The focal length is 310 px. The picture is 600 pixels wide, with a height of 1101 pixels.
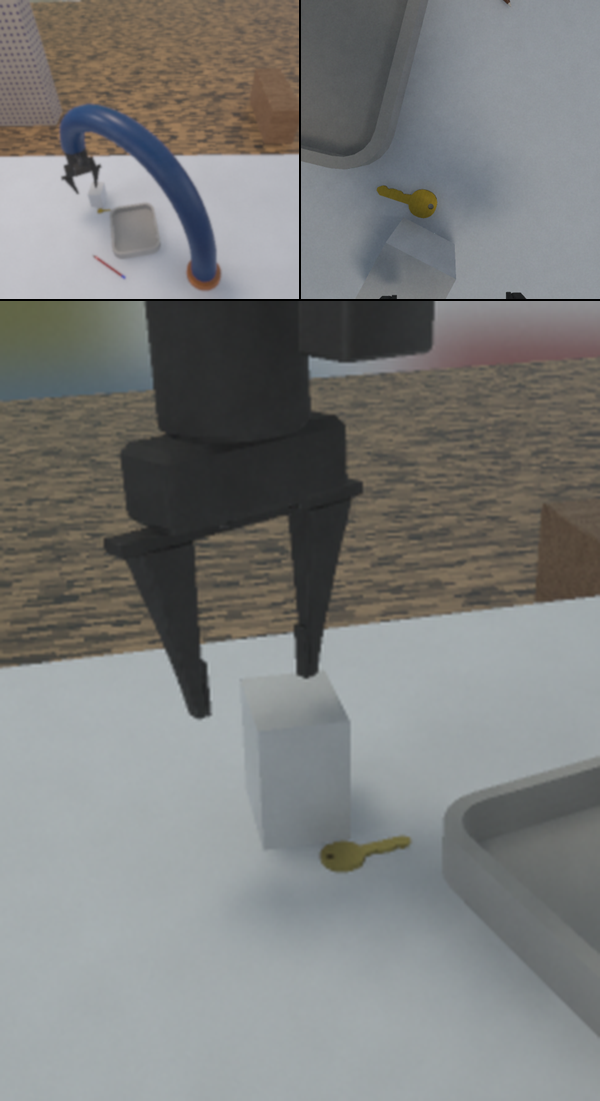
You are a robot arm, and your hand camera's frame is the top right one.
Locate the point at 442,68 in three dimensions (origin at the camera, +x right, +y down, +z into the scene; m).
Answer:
(-0.006, -0.058, 0.225)

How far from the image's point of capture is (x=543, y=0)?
0.739ft

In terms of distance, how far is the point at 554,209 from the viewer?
0.224 m

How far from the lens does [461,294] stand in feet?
0.736

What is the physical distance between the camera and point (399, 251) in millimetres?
163

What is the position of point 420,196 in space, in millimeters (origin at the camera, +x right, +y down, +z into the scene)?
(-21, 34, 221)

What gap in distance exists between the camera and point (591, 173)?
225mm

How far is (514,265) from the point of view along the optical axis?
0.736ft

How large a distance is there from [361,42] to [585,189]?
0.629 feet

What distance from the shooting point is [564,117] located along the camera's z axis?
0.225m

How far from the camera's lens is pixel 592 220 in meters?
0.224

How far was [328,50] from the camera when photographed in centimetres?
22.2

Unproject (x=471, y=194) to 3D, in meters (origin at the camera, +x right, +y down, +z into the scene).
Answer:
(0.016, 0.032, 0.225)
